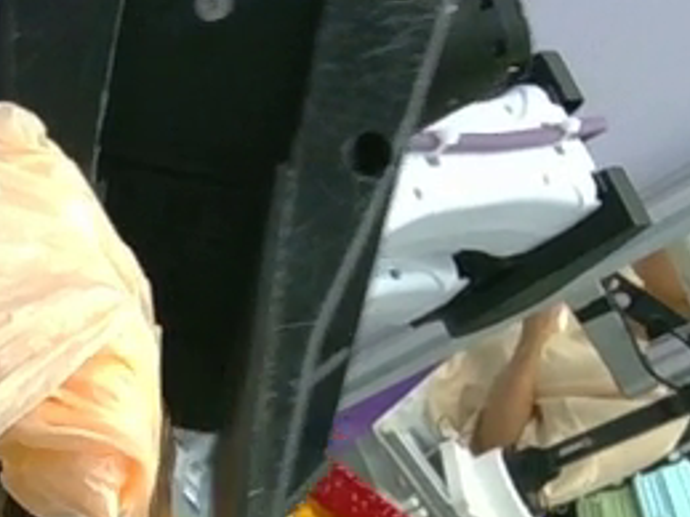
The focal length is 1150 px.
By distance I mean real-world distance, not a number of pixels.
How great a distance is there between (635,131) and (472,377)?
2.502ft

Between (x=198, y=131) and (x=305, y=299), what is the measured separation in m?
0.047

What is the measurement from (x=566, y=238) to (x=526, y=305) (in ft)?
0.152

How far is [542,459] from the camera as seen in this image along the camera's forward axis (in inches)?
56.14

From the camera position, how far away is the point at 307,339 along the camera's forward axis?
184 millimetres

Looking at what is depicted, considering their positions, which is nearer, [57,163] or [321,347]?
[57,163]

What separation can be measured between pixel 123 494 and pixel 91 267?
3.1 centimetres

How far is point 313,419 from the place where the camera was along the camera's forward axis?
185 mm

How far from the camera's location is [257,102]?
0.217 meters

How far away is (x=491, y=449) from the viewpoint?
1508 mm

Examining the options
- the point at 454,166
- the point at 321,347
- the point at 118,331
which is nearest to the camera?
the point at 118,331

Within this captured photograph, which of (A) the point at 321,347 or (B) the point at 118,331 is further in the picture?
(A) the point at 321,347

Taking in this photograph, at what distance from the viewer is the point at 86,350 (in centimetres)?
14.6

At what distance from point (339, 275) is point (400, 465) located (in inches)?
45.96

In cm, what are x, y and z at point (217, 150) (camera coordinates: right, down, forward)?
(-2.4, -2.0, 21.8)

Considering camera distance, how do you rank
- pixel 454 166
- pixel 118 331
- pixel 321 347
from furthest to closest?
pixel 454 166, pixel 321 347, pixel 118 331

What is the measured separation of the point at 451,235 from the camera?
1.591 feet

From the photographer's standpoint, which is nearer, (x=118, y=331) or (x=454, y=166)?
(x=118, y=331)

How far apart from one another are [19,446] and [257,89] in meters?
0.095

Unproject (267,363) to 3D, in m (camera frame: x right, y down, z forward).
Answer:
(-0.013, 0.017, 0.183)

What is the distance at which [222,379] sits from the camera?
225mm

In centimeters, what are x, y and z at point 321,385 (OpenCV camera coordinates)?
(-0.4, 2.0, 18.7)

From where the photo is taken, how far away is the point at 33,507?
0.462 ft
